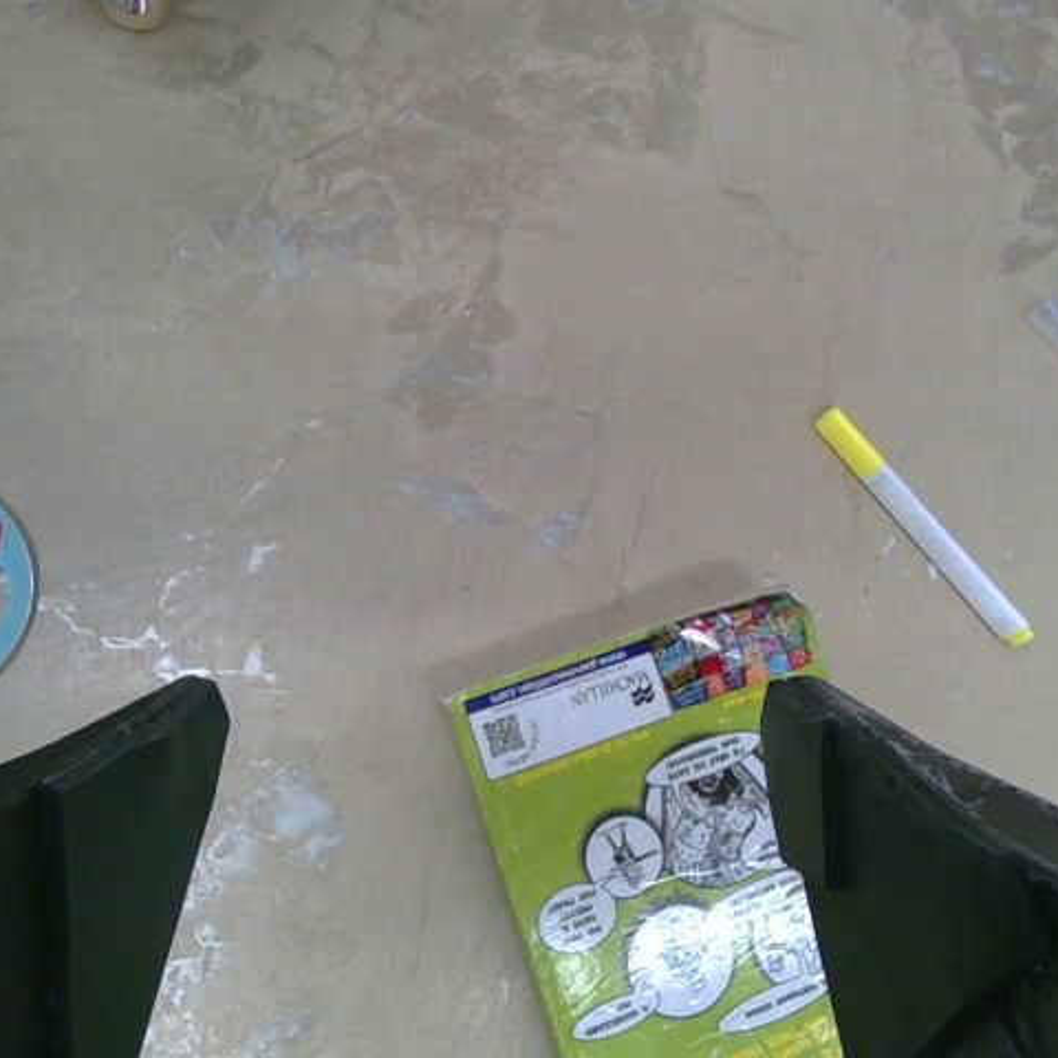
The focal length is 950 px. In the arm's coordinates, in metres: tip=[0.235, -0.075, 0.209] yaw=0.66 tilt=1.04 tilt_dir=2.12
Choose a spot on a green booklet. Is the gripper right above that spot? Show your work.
Green booklet: at (607, 739)
Spot straight below the gripper: (425, 713)
Gap right in the image: about 0.060 m
Gap up in the image: about -0.009 m
Image right, in the arm's axes = (cos(yaw), sin(yaw)) = (cos(0.66), sin(0.66)) = (0.790, 0.613)
Image up, in the arm's axes = (-sin(yaw), cos(yaw)) = (-0.613, 0.790)
Move = gap right * image right + gap up * image up = 0.060 * (0.790, 0.613) + (-0.009) * (-0.613, 0.790) = (0.053, 0.030) m
New position = tip + move = (0.235, -0.075) + (0.053, 0.030) = (0.288, -0.045) m
Distance to move = sqrt(0.053^2 + 0.030^2) = 0.061 m
Lined up (within 0.02 m)? 0.061 >= 0.02, so no
